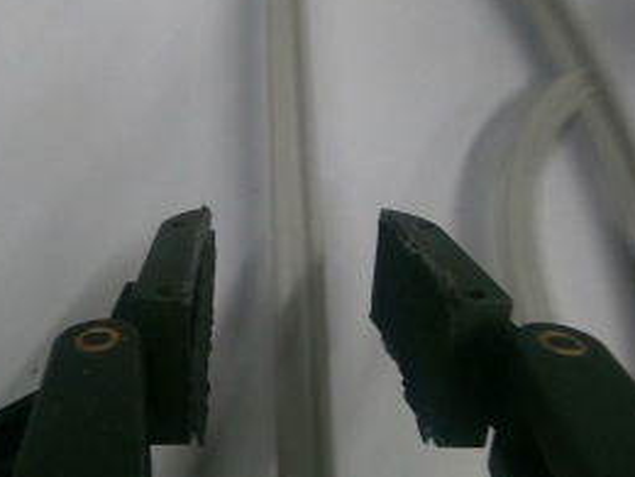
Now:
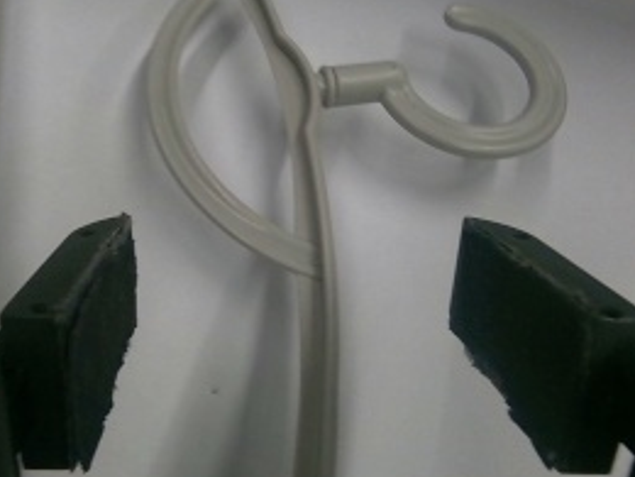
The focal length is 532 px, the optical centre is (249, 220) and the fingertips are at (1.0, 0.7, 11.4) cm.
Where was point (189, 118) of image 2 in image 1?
[539, 240]
